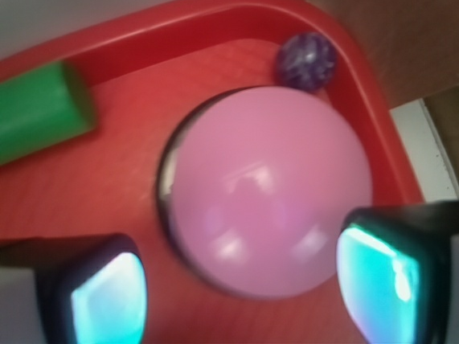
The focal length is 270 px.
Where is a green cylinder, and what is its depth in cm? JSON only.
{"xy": [47, 107], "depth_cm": 8.9}
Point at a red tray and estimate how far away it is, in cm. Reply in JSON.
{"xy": [150, 63], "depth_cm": 12.2}
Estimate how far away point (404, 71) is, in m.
0.10
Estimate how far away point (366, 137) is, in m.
0.12
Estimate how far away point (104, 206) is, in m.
0.11
